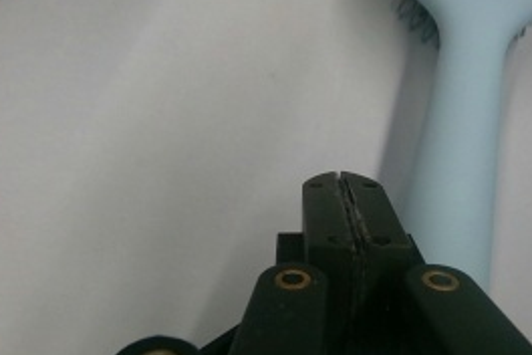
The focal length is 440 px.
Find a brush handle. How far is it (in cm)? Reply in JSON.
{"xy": [452, 184], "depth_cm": 12.9}
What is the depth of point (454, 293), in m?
0.06
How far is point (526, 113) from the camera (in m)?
0.16
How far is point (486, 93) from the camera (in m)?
0.14
